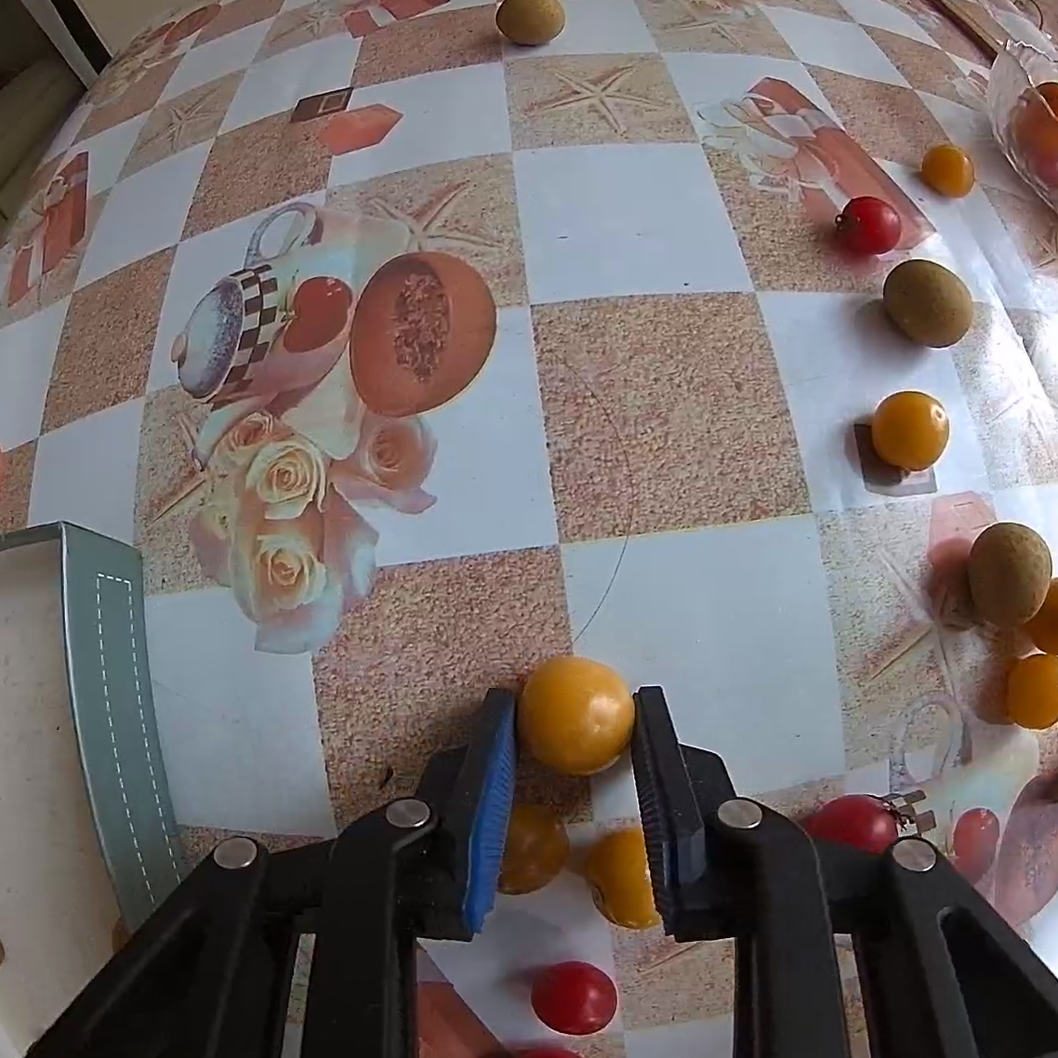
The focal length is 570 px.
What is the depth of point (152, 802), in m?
0.114
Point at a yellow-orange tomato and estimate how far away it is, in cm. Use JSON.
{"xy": [572, 704], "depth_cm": 10.9}
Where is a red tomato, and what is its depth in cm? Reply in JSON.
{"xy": [572, 998], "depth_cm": 10.4}
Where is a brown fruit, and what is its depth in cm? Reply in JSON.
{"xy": [1011, 557], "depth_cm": 11.4}
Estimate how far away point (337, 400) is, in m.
0.141
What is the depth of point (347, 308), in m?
0.146
